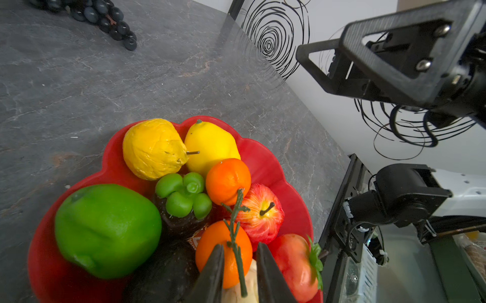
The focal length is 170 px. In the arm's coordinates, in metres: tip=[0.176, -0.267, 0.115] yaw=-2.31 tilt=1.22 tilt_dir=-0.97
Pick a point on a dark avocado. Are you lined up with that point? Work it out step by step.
Dark avocado: at (162, 272)
Where the gripper would land if lowered vertically: (181, 275)
Gap right in the image ≈ -0.029 m
Gap up in the image ≈ -0.006 m
Image right, in the arm's axes = (cos(yaw), sin(yaw)) = (cos(-2.31), sin(-2.31)) = (-0.674, -0.739)
Image up, in the arm's axes = (-sin(yaw), cos(yaw)) = (0.739, -0.674)
Move = gap right * image right + gap up * image up = -0.029 * (-0.674, -0.739) + (-0.006) * (0.739, -0.674) = (0.015, 0.025) m
Goal = tip + move = (0.176, -0.267) + (0.015, 0.025) = (0.191, -0.242) m
Distance to move = sqrt(0.015^2 + 0.025^2) = 0.029 m
Lined up (within 0.02 m)? 0.029 >= 0.02, so no
